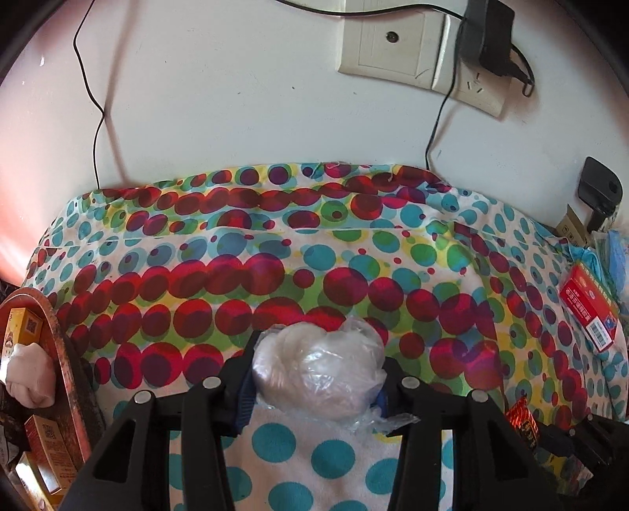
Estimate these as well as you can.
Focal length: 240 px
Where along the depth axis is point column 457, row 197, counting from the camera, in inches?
8.8
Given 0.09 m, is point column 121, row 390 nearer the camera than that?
no
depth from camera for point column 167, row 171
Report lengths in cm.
22.9
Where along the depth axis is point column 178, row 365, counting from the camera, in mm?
128
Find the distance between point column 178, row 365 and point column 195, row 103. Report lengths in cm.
22.4
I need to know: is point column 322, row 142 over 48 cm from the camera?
no
